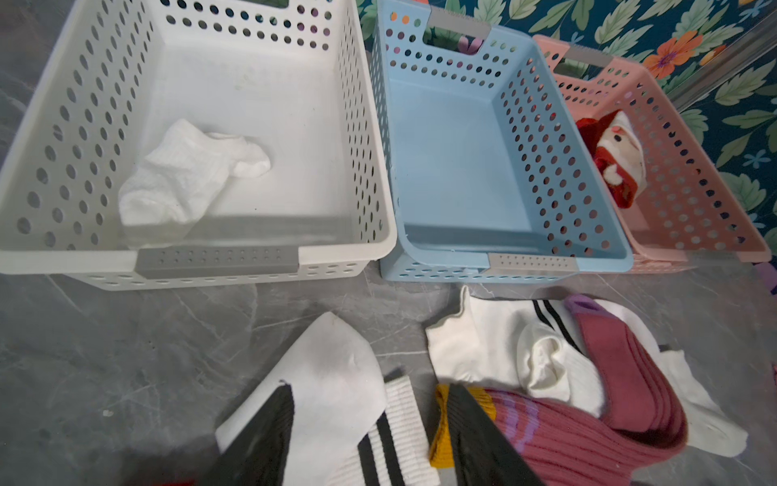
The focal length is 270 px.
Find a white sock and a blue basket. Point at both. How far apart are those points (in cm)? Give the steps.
White sock: at (330, 370), depth ≈ 20.0 cm
Blue basket: at (503, 206), depth ≈ 33.1 cm
Gap across the image ≈ 22.9 cm
Depth gap = 33.1 − 20.0 = 13.1 cm
Straight-line distance = √(gap across the image² + depth gap²) = √(22.9² + 13.1²) = 26.4 cm
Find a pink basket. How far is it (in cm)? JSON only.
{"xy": [686, 223], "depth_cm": 34.9}
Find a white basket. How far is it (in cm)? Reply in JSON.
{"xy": [260, 71], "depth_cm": 31.1}
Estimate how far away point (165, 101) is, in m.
0.27
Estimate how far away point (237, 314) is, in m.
0.21
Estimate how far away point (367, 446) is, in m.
0.20
